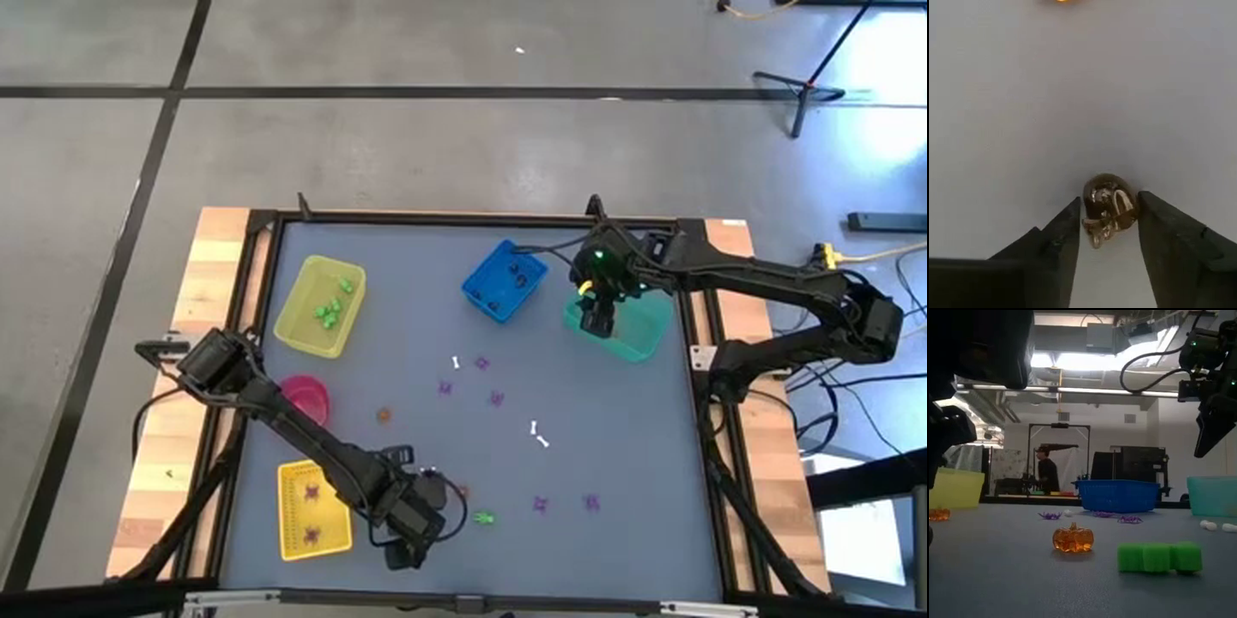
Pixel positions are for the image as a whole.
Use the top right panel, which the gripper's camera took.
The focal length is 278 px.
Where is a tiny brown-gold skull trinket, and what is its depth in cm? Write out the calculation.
Position in the image: (1107, 198)
Endpoints: (1088, 181), (1120, 230)
Span in pixels = √((1120 - 1088)² + (230 - 181)²) = 59 px
Actual span ≈ 2.0 cm
Depth = focal length × actual span / span in pixels = 278 × 2.0 / 59 = 9.4 cm
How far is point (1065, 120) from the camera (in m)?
0.103
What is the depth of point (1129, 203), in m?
0.096
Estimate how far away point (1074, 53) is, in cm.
10.0
